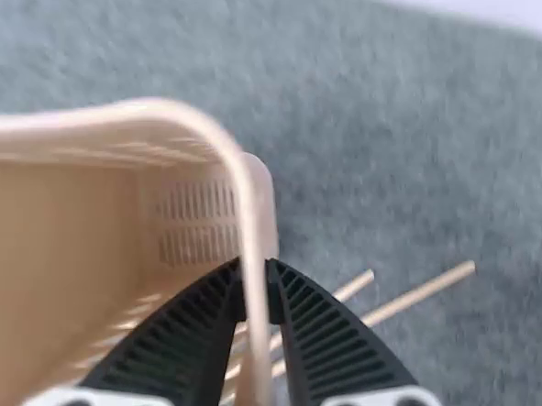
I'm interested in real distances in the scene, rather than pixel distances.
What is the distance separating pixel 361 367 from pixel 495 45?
0.876ft

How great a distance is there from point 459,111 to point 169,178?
186 mm

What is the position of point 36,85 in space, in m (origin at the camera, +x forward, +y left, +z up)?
(0.260, 0.146, 0.073)

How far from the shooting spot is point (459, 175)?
25.7 cm

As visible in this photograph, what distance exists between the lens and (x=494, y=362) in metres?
0.237

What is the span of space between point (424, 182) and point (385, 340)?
0.097m

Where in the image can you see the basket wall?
(252, 193)

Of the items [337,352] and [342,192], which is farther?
[342,192]

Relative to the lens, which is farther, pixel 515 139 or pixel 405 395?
pixel 515 139

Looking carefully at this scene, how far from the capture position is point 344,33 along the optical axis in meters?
0.273

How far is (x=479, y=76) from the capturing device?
0.887 feet

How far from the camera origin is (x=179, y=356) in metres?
0.089

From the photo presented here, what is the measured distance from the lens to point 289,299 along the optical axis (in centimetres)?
11.3

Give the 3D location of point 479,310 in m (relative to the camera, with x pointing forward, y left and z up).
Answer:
(0.243, -0.121, -0.062)

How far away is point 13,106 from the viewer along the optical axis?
257 millimetres

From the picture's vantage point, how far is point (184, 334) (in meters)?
0.096

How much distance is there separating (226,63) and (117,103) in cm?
7.2

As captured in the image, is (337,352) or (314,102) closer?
(337,352)
